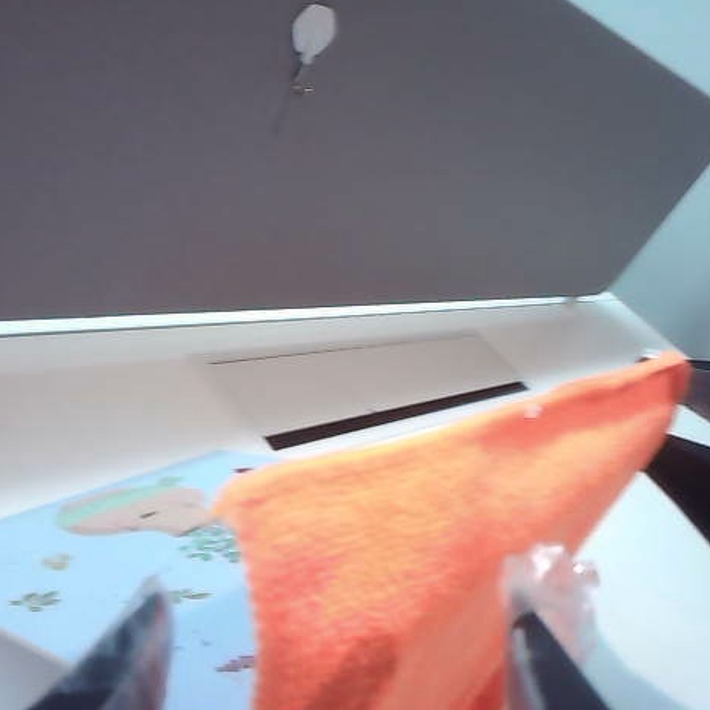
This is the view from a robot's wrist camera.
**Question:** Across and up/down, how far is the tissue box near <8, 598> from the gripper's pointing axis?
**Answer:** Left by 0.139 m and down by 0.131 m.

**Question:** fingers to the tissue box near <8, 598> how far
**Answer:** About 0.223 m.

